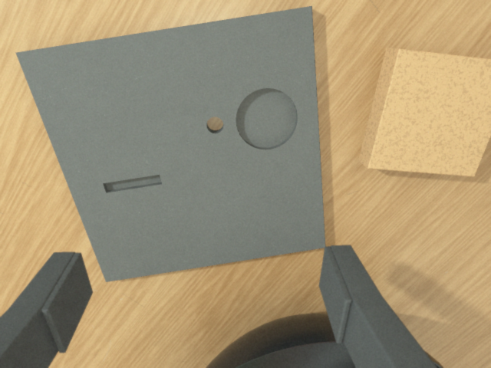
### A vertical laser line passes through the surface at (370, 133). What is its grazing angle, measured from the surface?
About 0 degrees

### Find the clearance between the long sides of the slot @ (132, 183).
About 0.3 in

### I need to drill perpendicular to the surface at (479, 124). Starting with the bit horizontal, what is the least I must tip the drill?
About 90 degrees

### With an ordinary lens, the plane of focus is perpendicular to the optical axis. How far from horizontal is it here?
About 24 degrees

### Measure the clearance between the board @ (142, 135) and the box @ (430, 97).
About 1.3 in

